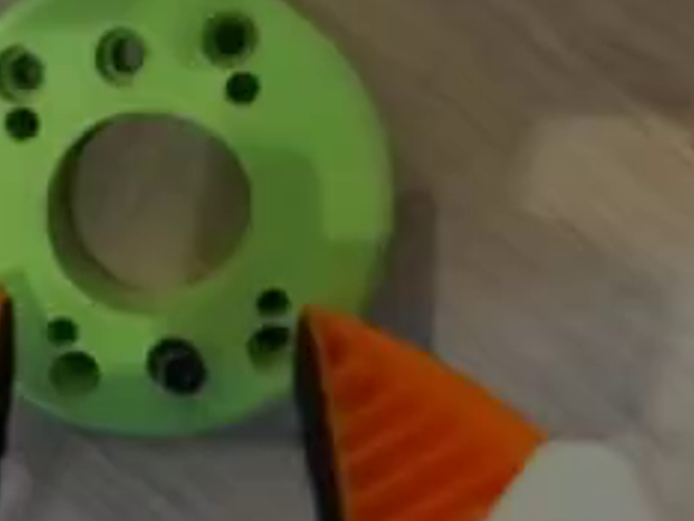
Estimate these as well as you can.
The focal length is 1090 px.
How far off is point x=230, y=340 from whoever took this picture?
=> Depth: 213 mm.
How far into the scene is point x=43, y=400, counting from the camera?
=> Estimated at 210 mm.
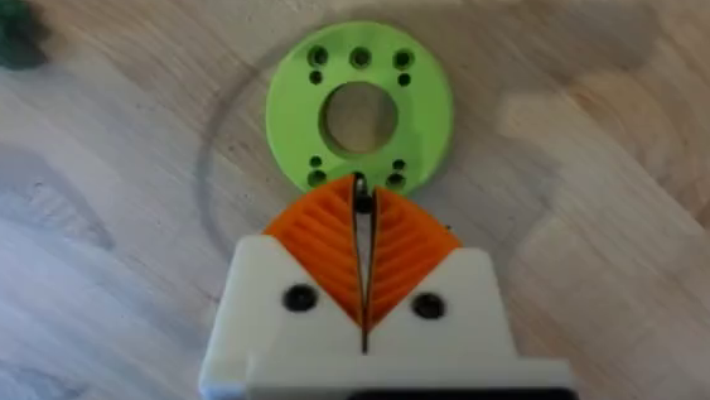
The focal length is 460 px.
How far off is the disc located at x=360, y=99 from whoever took this picture?
=> Depth: 235 mm.
How far into the scene is point x=667, y=101, counting from the camera?
=> Estimated at 237 mm.
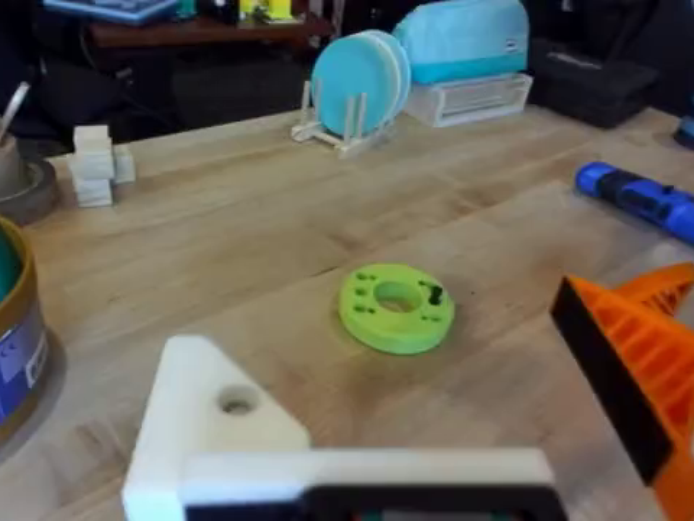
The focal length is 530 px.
How far off is point x=133, y=288 from whoever took this picture?
=> Depth: 420 mm.
How far into the scene is point x=440, y=272, counting from the camera?
=> Estimated at 484 mm.
